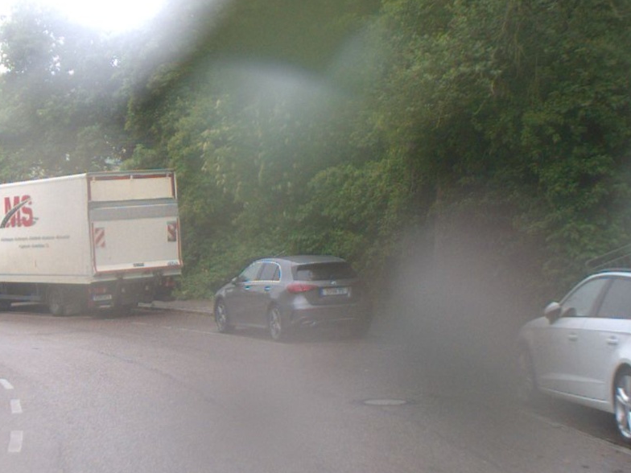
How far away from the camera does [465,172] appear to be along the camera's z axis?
24.3m

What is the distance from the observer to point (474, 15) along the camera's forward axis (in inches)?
833

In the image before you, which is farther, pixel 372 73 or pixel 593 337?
pixel 372 73

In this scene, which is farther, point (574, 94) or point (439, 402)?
point (574, 94)

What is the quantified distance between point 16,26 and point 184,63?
20.8m

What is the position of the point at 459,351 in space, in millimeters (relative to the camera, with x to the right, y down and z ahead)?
(2125, 1634, 19706)

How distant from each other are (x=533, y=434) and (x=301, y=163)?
20328 millimetres

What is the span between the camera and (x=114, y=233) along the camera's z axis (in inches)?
1225

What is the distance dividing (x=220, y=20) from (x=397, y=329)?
17.6 m

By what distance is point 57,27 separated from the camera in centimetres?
5796

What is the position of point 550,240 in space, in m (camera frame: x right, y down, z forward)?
(3.92, 0.06, 22.44)

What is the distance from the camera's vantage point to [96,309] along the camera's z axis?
33660mm

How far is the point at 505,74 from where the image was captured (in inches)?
880

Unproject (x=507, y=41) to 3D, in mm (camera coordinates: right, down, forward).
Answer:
(3047, -2973, 21381)

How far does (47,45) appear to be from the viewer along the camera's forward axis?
5731 centimetres

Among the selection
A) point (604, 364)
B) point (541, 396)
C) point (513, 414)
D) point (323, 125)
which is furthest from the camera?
point (323, 125)

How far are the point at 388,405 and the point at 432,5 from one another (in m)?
11.5

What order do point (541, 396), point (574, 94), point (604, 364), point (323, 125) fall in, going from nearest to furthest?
point (604, 364) → point (541, 396) → point (574, 94) → point (323, 125)

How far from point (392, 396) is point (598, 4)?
8988 mm

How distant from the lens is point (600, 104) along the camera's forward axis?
21.5 meters

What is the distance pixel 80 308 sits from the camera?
32721 mm

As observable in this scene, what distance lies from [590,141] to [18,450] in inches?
531

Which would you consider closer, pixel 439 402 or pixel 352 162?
pixel 439 402
